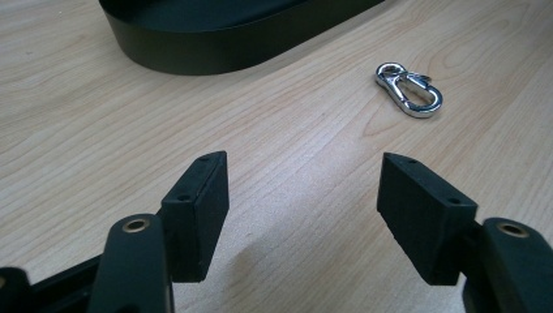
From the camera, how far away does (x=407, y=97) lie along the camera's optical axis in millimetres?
180

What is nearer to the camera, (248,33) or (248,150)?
(248,150)

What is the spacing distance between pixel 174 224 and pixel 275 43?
6.52 inches

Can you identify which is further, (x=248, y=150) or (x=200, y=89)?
(x=200, y=89)

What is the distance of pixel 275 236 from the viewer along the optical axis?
12.3 cm

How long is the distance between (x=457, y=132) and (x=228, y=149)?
0.129 m

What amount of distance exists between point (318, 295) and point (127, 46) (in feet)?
0.645

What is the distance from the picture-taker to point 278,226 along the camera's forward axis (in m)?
0.126

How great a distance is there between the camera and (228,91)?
7.22 inches

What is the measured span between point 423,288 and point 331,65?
0.489ft

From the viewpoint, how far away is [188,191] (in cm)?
7.3

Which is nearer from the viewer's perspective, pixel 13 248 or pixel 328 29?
pixel 13 248

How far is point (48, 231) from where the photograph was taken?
0.124 metres

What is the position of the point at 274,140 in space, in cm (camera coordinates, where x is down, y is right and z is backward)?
(-0.9, -0.1, -15.7)

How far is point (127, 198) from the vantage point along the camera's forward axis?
0.441 feet

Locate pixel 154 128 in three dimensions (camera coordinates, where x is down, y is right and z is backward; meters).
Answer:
(-0.016, -0.071, -0.163)

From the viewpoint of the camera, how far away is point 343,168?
145mm
